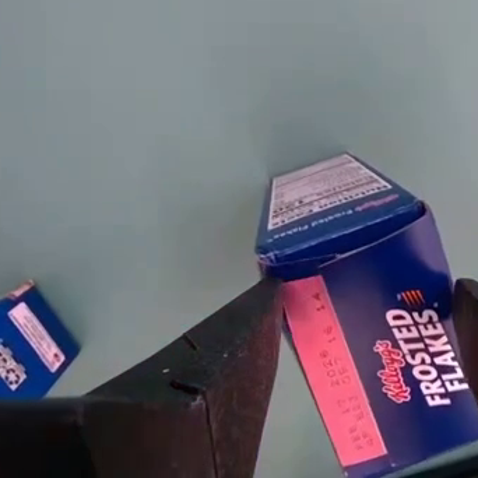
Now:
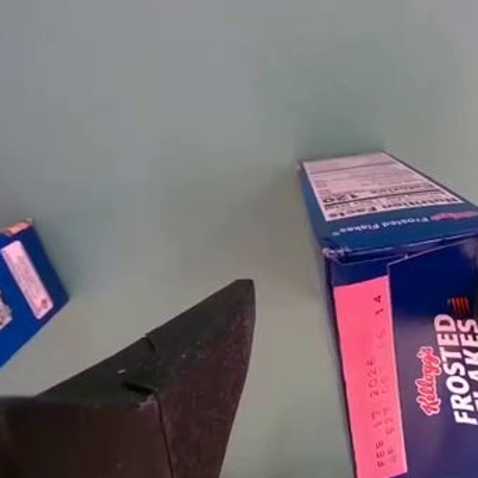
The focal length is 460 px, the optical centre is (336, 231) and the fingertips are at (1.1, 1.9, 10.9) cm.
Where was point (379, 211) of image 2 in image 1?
[314, 212]
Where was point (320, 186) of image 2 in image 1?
[278, 198]
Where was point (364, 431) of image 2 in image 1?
[334, 418]
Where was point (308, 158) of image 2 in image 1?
[279, 173]
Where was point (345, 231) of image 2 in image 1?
[278, 237]
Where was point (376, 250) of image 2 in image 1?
[303, 248]
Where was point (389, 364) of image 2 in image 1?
[344, 356]
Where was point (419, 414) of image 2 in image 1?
[388, 402]
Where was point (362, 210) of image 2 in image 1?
[301, 214]
